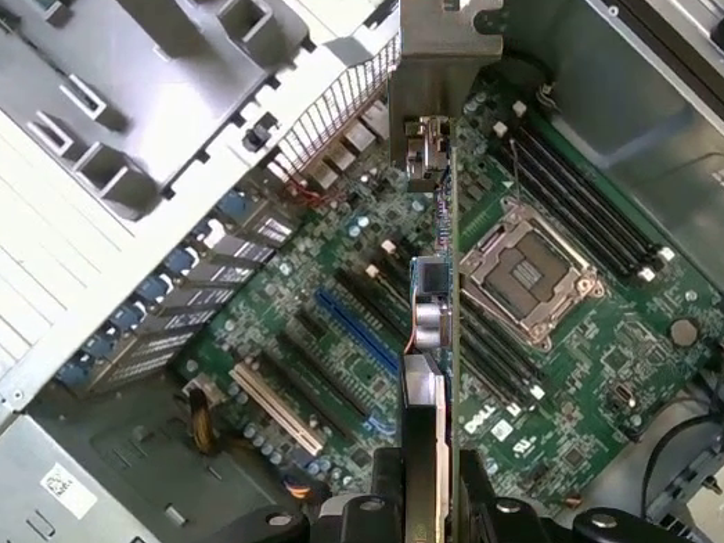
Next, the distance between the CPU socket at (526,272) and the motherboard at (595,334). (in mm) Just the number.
69
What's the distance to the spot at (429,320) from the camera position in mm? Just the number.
160
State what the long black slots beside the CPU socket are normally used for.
Holding memory modules
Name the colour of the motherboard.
The motherboard is green.
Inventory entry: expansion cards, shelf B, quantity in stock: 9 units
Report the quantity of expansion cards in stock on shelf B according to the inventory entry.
The inventory entry lists 9 units in stock.
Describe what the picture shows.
A gripper holds an expansion card edge-on above the green Dell motherboard inside an open computer case.
